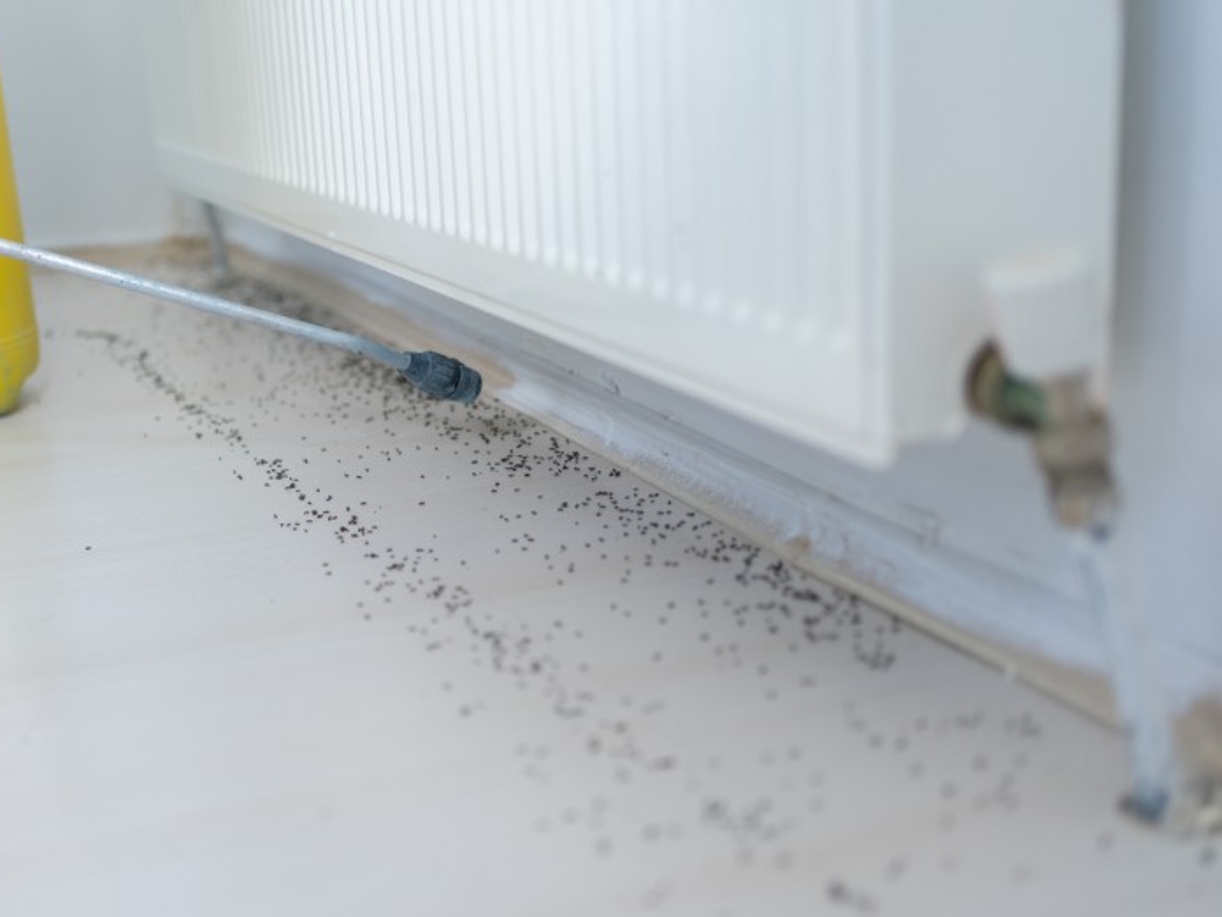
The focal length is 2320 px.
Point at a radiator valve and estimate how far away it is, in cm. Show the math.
Pixel: (1052, 378)
Opposite edges: (1027, 259), (1084, 529)
Span in pixels = sqrt((1084 - 1027)^2 + (529 - 259)^2) = 276 px
Actual span: about 11.0 cm
Distance = focal length * actual span / span in pixels = 2320 * 11.0 / 276 = 92.5 cm
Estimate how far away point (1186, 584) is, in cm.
100.5
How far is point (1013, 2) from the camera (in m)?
0.928
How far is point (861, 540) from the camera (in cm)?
116.6
